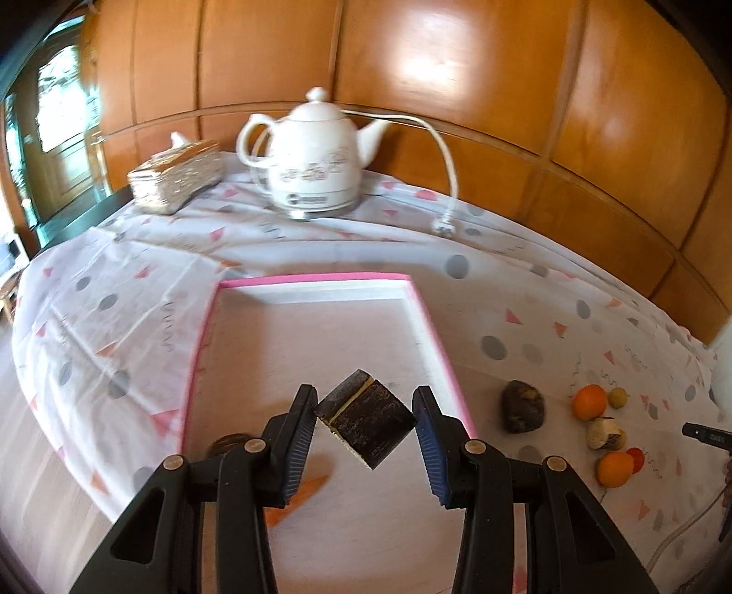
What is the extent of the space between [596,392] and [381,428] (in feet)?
0.799

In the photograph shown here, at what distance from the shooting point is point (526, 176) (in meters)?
0.372

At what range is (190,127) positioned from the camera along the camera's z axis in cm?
49.4

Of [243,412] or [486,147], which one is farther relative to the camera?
[486,147]

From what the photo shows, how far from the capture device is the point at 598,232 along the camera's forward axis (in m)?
0.366

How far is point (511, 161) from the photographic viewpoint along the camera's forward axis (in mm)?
367

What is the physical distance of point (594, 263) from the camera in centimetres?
40.3

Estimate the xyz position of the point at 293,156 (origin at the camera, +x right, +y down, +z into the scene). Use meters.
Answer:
(-0.095, -0.218, 0.325)

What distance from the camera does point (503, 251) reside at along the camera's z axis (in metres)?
0.389

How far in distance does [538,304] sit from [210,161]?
61.5 cm

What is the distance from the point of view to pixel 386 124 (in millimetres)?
339

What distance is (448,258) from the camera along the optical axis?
12.74 inches

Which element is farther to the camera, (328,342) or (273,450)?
(328,342)

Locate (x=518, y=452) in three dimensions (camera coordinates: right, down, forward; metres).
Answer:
(0.125, 0.109, 0.184)

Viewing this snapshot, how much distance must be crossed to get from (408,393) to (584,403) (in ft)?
0.588

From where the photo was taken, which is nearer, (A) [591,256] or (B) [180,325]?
(B) [180,325]

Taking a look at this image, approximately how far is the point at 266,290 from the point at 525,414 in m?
0.250

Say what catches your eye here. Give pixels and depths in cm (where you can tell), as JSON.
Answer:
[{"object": "pink-rimmed tray", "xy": [316, 278], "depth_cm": 25.9}, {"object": "woven tissue box", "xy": [176, 181], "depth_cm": 37.2}, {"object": "small brown fruit", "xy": [229, 444]}, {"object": "white kettle", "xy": [316, 160], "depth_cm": 32.8}, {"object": "dark lumpy fruit", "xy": [523, 407], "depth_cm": 19.0}]
